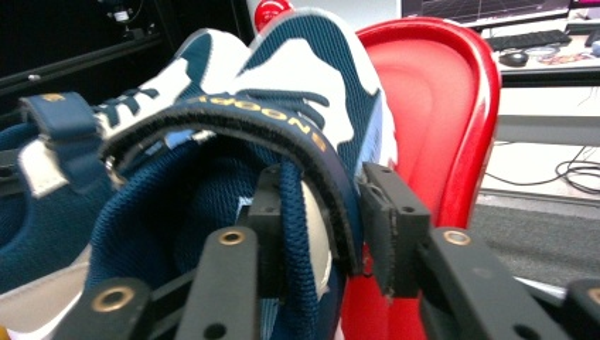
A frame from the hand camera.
<question>For this photo, is the point at (x=290, y=129) or the point at (x=565, y=233) closer to the camera? Answer in a sentence.</question>
<answer>Weighing the point at (x=290, y=129) against the point at (x=565, y=233) for camera distance, the nearer is the point at (x=290, y=129).</answer>
<question>For this photo, is the point at (x=362, y=305) or the point at (x=256, y=237) closer to the camera? Answer in a sentence.</question>
<answer>Weighing the point at (x=362, y=305) against the point at (x=256, y=237) for camera distance, the nearer is the point at (x=256, y=237).</answer>
<question>For this photo, is the point at (x=568, y=148) or the point at (x=548, y=55) closer to the camera? Answer in a sentence.</question>
<answer>Weighing the point at (x=568, y=148) against the point at (x=548, y=55) for camera distance, the nearer is the point at (x=548, y=55).</answer>
<question>Camera distance of the point at (x=75, y=58)? Answer in inches. Use a full sentence.</question>
<answer>The camera's distance to the point at (x=75, y=58) comes out to 38.7 in.</answer>
<question>How far does the point at (x=362, y=305) sit from the point at (x=565, y=233)? Answer in inches. Answer in a sentence.</question>
<answer>The distance from the point at (x=565, y=233) to the point at (x=362, y=305) is 63.5 in.</answer>
